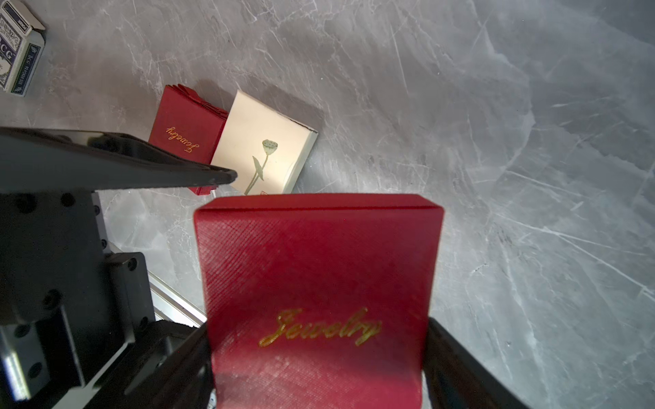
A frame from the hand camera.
Q1. Which way, up or down in its own camera frame, should the end effector shift to point directly at the red lift-off lid jewelry box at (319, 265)?
A1. up

Q2. How far must the arm move sideways so the gripper is aligned with the red lift-off lid jewelry box? A rough figure will do.
A2. 1 mm left

Q3. How far is the red lift-off lid jewelry box from me, looking through this camera? A rough figure will do.
A3. 75 mm

